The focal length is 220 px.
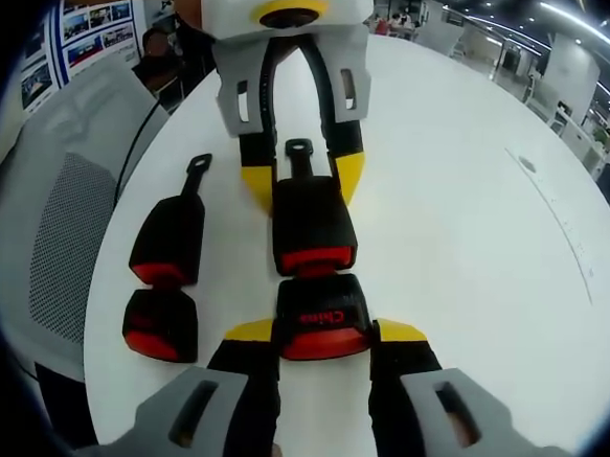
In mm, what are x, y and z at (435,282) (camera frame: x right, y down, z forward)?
(98, 41, 142)

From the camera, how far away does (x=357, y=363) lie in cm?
11.3

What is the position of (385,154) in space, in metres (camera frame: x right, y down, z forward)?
(0.086, -0.080, 0.217)

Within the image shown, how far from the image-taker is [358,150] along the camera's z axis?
13.8 cm

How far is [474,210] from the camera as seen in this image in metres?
0.176

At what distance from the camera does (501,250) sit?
0.153 m

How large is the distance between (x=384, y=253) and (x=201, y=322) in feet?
0.462

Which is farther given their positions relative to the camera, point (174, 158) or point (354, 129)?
point (174, 158)

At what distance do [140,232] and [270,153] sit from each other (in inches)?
4.37

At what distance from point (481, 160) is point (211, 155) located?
0.334 meters

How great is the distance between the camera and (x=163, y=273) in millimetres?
121

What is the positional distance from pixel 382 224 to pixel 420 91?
12.60 inches

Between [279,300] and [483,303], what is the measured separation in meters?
0.158

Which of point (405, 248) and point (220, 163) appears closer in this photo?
point (405, 248)

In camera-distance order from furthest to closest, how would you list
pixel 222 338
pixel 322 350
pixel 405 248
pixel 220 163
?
pixel 220 163
pixel 405 248
pixel 222 338
pixel 322 350

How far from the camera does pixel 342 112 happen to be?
12.3 centimetres

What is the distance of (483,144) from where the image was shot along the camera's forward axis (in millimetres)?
229

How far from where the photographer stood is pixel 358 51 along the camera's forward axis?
0.097 meters

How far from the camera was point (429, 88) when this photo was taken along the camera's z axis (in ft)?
1.058

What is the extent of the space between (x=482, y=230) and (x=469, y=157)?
4.39 inches

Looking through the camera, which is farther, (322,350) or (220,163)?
(220,163)

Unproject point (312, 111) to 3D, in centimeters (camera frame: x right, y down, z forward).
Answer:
(0.9, -15.7, 26.8)

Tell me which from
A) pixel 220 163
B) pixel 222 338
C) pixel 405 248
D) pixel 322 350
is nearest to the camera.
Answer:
pixel 322 350
